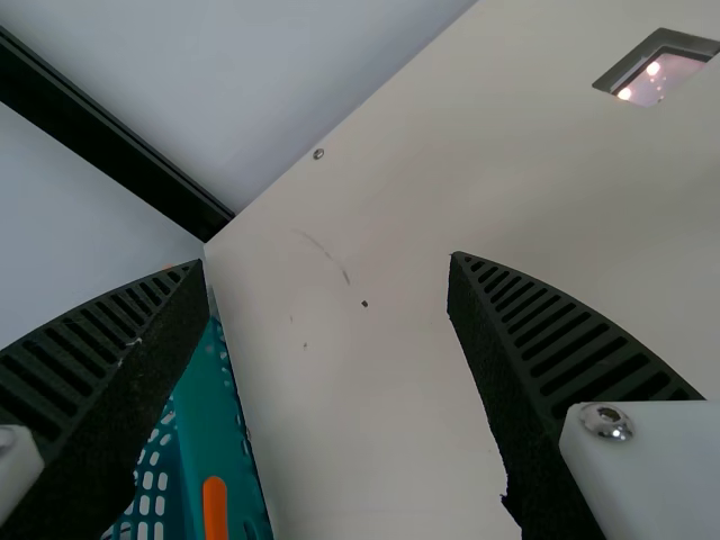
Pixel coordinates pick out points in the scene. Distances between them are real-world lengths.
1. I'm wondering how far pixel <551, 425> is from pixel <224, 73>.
The distance is about 45.9 cm.
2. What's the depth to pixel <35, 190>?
It's roughly 43.7 cm from the lens.
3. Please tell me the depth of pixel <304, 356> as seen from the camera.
Estimated at 33.7 cm.
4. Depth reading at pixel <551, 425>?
7.3 cm, roughly.
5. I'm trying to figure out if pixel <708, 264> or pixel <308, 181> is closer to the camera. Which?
Pixel <708, 264> sits closer.
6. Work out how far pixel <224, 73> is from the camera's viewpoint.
Close to 44.0 cm.
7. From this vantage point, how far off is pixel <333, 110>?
It's roughly 50.4 cm from the lens.
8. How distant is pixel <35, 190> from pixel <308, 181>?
Best guess: 27.6 cm.
